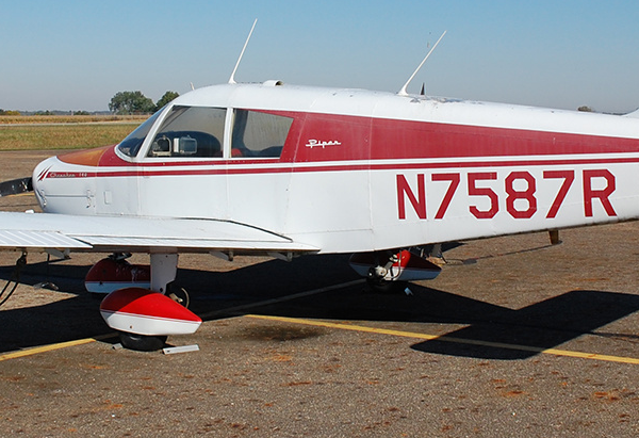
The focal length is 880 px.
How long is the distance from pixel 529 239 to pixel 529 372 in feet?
28.3

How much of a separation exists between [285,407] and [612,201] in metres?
3.35

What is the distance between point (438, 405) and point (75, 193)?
526cm

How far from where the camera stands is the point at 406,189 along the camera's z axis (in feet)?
27.6

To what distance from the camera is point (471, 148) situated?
26.7 feet

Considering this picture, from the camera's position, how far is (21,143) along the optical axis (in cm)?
4949

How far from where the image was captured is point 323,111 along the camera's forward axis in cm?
877

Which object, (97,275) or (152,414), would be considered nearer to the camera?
(152,414)

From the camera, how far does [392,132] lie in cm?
846

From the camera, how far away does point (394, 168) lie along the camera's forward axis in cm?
843

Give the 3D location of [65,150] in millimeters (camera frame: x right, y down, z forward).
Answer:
(-12436, -3336, 42606)

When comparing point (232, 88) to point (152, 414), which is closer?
point (152, 414)

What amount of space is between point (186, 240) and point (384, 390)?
7.72 feet

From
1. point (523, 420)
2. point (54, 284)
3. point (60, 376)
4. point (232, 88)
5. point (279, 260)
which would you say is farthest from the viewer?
point (279, 260)

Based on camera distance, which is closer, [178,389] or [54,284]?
[178,389]

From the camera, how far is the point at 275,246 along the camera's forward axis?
852cm

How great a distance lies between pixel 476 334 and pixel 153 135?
13.0 feet

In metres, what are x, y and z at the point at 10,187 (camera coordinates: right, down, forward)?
(-3.95, -0.41, 11.10)

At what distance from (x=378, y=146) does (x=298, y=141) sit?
835mm

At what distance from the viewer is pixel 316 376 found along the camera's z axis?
7.42m

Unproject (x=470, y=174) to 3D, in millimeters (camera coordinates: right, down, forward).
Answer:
(1381, -415, 8148)

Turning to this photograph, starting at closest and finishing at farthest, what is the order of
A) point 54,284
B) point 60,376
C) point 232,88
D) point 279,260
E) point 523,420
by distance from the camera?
point 523,420, point 60,376, point 232,88, point 54,284, point 279,260

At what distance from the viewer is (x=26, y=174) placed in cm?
2808
